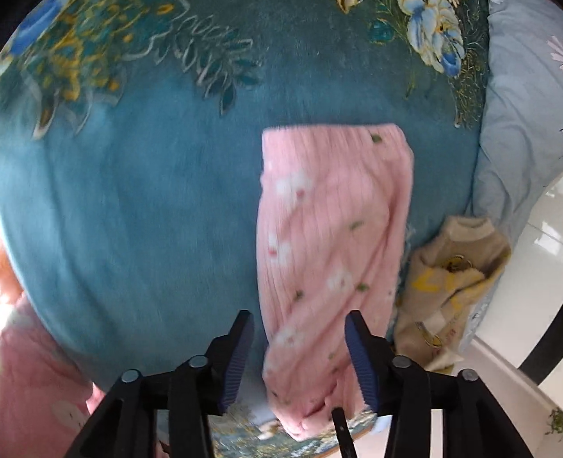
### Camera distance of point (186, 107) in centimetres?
16.0

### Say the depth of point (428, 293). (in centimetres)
35.7

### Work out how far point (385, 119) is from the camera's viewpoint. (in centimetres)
23.8

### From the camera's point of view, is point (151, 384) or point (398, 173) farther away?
point (398, 173)

